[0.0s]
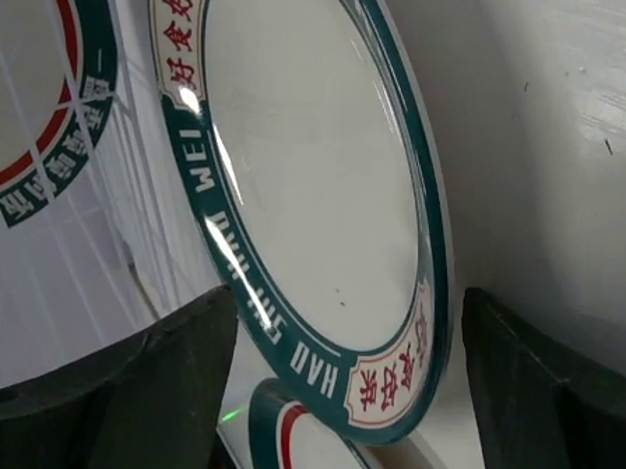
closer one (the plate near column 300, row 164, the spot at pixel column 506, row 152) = The spot at pixel column 506, row 152
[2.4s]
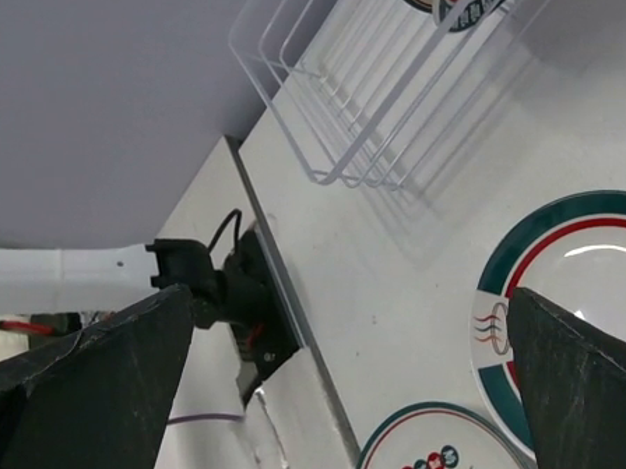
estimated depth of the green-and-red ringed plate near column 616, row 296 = 36.4 cm
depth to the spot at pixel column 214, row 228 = 83.5 cm
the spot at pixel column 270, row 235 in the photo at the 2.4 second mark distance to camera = 72.9 cm
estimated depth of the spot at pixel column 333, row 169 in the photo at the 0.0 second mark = 19.0 cm
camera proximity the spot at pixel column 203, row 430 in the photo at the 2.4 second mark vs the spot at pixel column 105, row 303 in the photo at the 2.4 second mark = The spot at pixel column 105, row 303 in the photo at the 2.4 second mark
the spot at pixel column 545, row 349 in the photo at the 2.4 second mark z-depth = 11.3 cm
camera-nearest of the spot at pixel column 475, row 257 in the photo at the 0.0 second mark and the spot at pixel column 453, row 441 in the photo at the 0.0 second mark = The spot at pixel column 475, row 257 in the photo at the 0.0 second mark
